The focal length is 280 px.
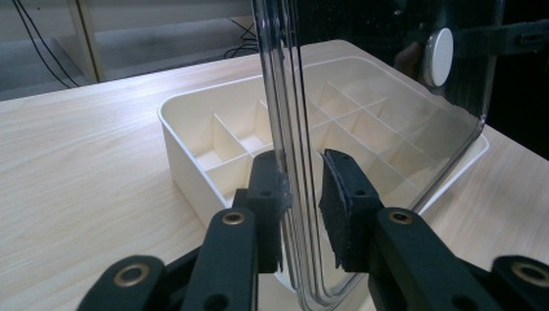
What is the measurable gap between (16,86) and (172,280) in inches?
63.87

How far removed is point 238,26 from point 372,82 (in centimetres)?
228.2

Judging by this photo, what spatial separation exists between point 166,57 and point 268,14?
183.3 cm

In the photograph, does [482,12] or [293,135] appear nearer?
[293,135]

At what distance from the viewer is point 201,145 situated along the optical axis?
0.29 metres

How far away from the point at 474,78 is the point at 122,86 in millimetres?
396

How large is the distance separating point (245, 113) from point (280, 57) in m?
0.24

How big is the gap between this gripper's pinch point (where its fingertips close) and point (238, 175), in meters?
0.15

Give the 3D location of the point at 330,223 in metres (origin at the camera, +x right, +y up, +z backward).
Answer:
(0.018, -0.022, -0.092)

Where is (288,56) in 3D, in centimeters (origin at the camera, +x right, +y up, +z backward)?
(0.4, 2.7, -7.5)

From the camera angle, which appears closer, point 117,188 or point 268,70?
point 268,70

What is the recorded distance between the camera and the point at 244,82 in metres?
0.28

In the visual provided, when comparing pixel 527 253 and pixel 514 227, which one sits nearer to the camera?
pixel 527 253

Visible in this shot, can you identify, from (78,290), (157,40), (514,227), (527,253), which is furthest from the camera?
(157,40)

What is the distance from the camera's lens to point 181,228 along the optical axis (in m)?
0.24

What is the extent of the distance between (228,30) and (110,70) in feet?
3.14

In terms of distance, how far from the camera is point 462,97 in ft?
0.84

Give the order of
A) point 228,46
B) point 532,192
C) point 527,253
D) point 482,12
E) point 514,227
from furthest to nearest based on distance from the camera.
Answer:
point 228,46
point 532,192
point 514,227
point 527,253
point 482,12

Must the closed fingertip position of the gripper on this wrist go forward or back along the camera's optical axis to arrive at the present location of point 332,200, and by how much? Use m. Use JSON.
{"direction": "back", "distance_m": 0.025}

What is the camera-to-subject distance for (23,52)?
1.34 m

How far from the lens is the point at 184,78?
399 millimetres

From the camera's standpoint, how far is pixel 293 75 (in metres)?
0.08

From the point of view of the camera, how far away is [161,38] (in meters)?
1.82

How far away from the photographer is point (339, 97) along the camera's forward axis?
0.468ft

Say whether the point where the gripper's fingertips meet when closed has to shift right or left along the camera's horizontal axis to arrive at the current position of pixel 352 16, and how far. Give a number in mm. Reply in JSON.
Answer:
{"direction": "right", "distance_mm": 27}

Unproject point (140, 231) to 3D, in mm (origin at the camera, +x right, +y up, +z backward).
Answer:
(-111, -63, -232)

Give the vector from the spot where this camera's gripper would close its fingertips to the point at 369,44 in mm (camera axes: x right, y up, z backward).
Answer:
(43, 69, -43)
